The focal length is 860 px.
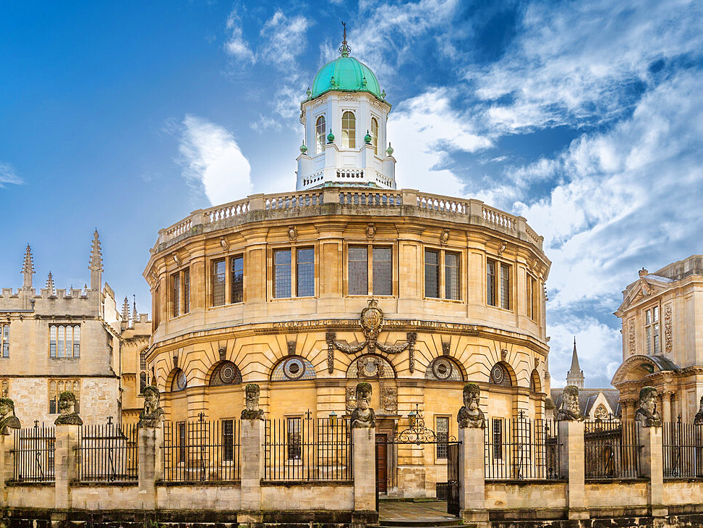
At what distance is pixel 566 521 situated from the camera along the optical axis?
92.1ft

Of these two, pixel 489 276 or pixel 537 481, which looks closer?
pixel 537 481

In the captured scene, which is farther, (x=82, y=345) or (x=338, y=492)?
(x=82, y=345)

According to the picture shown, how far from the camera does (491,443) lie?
94.6 feet

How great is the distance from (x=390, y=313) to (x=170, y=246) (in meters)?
12.2

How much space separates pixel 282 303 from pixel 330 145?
1411 centimetres

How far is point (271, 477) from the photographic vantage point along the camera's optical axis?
28.1 metres

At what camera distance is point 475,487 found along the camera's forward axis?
27.3 meters

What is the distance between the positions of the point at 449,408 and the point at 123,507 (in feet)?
48.9

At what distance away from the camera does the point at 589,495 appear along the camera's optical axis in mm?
28578

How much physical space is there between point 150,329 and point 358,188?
37903mm

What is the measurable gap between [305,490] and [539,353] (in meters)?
19.6

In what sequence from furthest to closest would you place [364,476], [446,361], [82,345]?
[82,345], [446,361], [364,476]

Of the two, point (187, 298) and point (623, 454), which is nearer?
point (623, 454)

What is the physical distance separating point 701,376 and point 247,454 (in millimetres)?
33720

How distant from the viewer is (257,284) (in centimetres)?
3838

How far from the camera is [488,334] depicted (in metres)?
38.5

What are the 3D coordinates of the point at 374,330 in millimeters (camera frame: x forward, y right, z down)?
(36594, 966, 2820)

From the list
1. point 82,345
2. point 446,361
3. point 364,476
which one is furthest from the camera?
point 82,345

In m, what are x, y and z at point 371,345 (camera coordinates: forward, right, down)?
(36.56, 0.84, 3.43)

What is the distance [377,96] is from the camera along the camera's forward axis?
51.0m

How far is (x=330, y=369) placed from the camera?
3653cm

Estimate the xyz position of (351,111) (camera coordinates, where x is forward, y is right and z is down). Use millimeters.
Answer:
(50219, 21, -8836)
